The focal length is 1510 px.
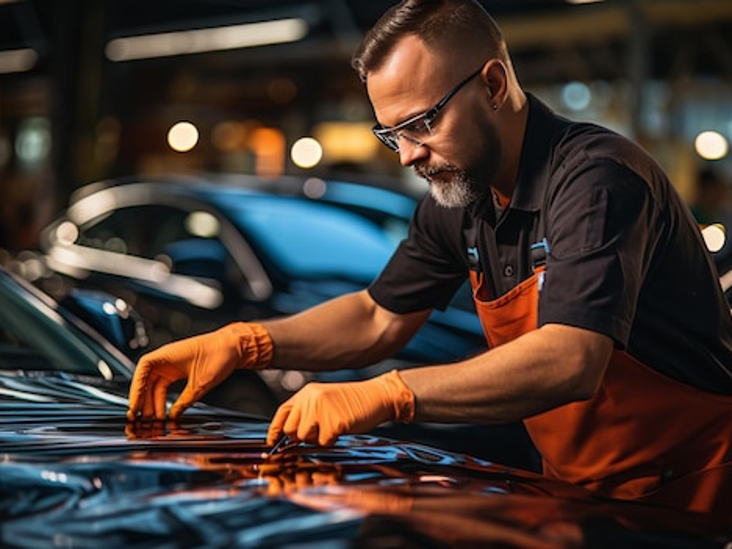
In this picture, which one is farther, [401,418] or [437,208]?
[437,208]

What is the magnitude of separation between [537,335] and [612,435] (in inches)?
19.1

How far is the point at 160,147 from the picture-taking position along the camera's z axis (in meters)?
19.1

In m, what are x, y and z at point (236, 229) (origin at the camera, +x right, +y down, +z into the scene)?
(-0.61, -0.21, 7.12)

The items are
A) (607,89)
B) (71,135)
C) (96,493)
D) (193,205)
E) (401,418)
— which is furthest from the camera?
(607,89)

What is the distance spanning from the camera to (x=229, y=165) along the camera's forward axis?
19483 mm

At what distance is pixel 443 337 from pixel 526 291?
273cm

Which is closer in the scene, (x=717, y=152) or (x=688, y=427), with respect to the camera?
(x=688, y=427)

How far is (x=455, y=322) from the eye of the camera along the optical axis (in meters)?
5.90

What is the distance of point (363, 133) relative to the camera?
18.6 m

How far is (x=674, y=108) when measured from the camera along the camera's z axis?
17.4m

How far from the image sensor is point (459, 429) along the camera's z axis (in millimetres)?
5162

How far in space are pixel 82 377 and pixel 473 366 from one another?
1218mm

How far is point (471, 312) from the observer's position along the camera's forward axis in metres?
6.02

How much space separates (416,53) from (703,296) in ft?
2.44

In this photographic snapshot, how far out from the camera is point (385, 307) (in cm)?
354

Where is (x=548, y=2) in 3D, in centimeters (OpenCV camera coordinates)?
(171, -255, 1412)

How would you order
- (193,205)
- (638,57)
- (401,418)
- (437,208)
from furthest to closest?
(638,57) > (193,205) > (437,208) > (401,418)

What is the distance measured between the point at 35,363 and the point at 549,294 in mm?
1471

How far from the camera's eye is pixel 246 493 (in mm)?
2300

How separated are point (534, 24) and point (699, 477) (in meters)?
12.3

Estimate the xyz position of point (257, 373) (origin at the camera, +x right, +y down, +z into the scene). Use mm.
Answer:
(-445, 404, 6203)

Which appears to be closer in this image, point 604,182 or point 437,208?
point 604,182
